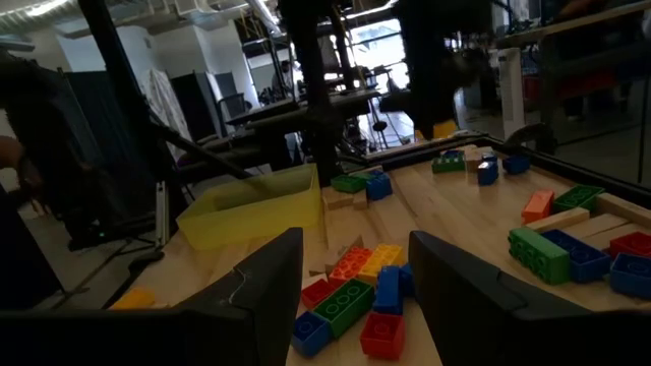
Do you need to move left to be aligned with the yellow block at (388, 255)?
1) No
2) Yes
1)
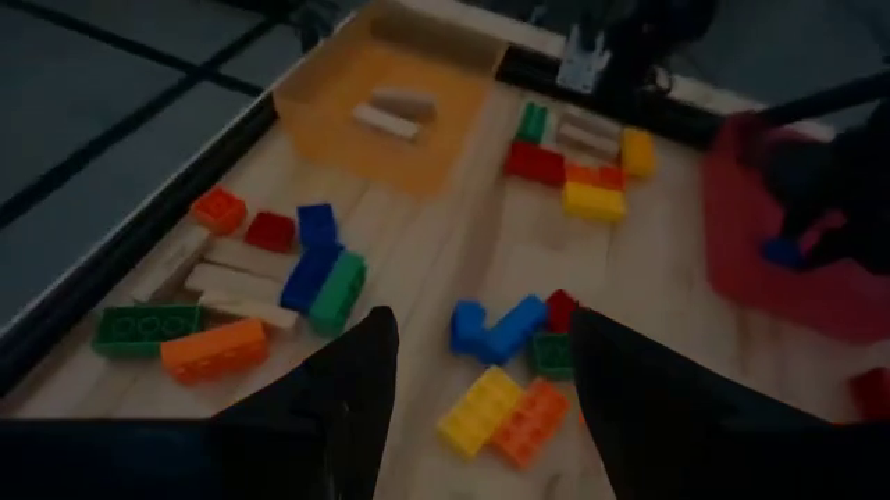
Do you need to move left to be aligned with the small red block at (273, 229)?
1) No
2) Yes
2)
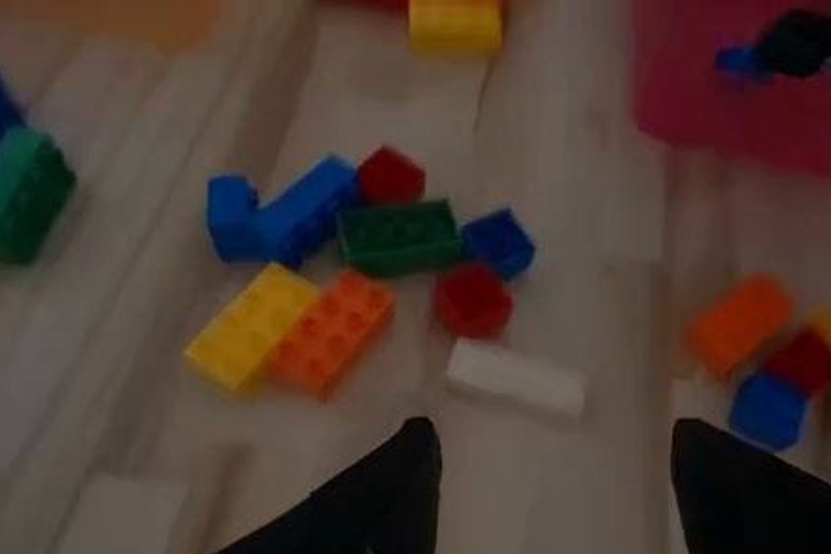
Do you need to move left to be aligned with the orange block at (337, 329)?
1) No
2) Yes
2)
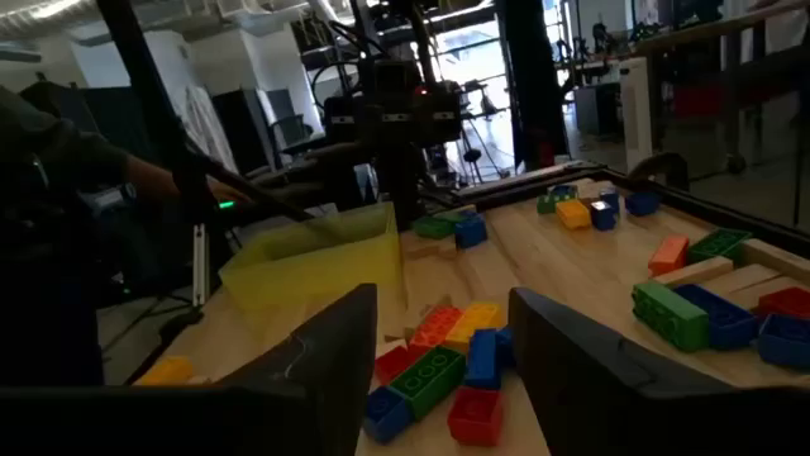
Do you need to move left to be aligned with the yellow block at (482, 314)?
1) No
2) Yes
1)
